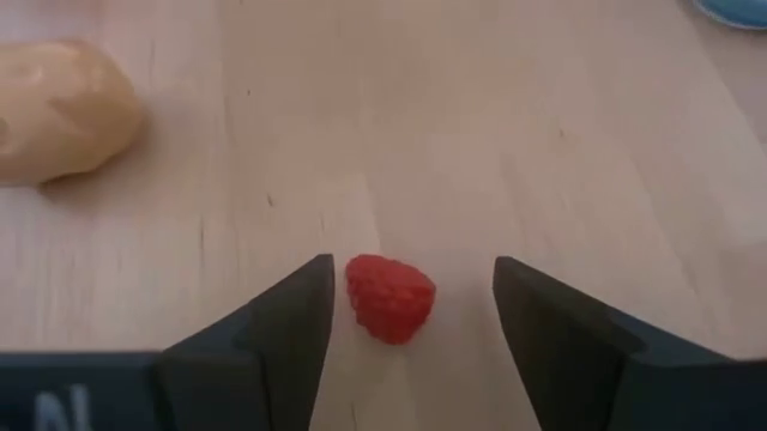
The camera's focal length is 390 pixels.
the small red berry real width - 2.6 centimeters
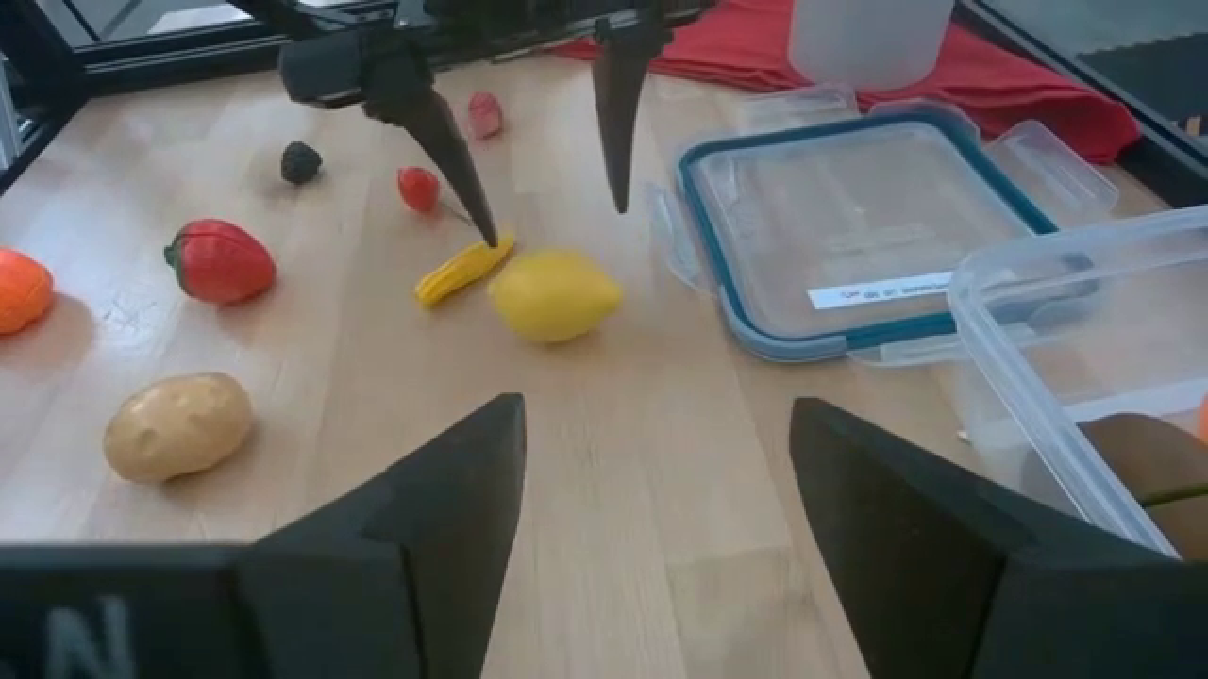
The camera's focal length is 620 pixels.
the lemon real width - 4.8 centimeters
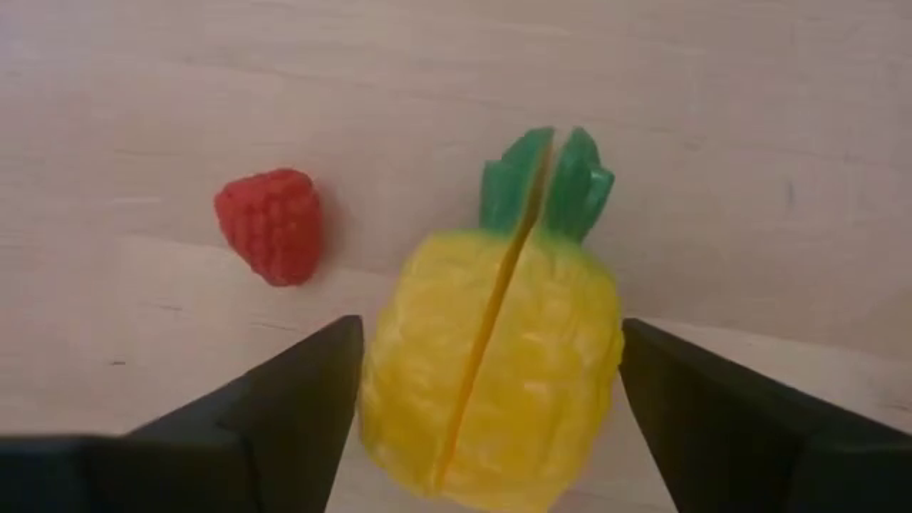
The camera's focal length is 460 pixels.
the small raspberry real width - 2.2 centimeters
